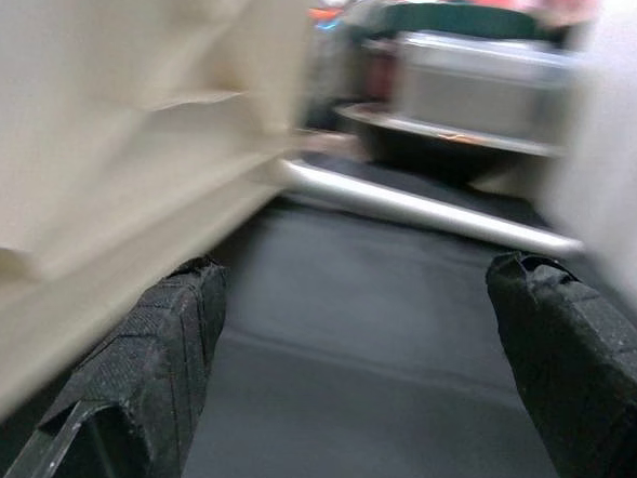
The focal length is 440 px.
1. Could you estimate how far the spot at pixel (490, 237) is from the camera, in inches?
I'd say 22.2 in.
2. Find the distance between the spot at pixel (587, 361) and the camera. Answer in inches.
It's about 2.7 in away.
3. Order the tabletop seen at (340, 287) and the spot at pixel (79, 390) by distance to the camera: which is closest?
Going with the spot at pixel (79, 390).
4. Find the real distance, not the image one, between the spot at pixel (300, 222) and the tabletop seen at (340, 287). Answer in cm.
About 14.7 cm, straight-line.
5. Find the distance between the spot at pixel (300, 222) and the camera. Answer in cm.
Close to 52.4 cm.
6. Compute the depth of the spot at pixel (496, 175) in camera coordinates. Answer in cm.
83.8 cm, roughly.
